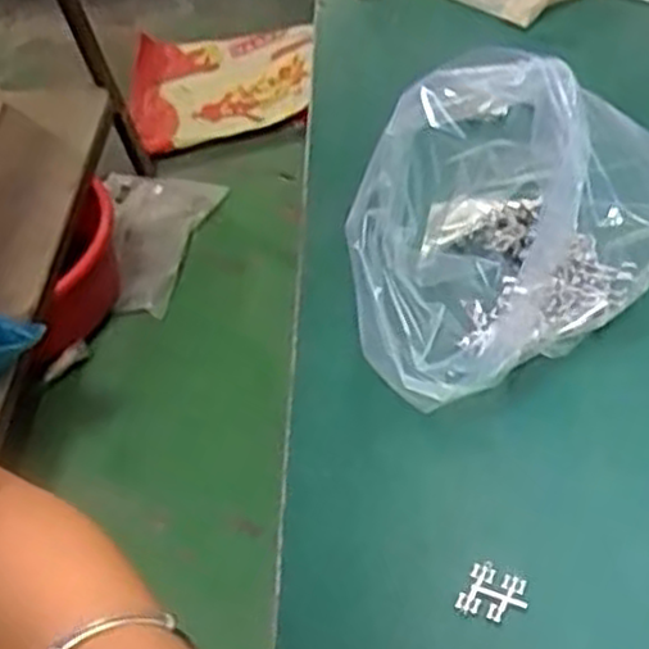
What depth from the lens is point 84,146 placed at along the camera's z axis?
173.0 centimetres

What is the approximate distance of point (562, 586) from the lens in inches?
14.70

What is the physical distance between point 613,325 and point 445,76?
0.160 meters

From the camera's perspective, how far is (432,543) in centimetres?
40.1

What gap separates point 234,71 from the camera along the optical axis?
2159 millimetres

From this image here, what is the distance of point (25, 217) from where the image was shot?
1.583 m

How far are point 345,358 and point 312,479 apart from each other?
82mm

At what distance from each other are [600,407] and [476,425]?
0.223 feet

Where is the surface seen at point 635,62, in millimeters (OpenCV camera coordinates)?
(243, -201, 680)

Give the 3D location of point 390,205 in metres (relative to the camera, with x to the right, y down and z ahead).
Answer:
(0.038, -0.061, 0.477)

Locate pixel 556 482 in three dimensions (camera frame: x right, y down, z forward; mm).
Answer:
(116, 79, 418)

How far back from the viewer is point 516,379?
463 mm

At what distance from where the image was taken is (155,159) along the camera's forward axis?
201.1 cm

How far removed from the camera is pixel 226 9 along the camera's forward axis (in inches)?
96.40

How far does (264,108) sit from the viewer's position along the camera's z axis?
2003mm

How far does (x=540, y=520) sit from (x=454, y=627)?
0.072 metres

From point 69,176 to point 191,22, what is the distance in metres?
0.866
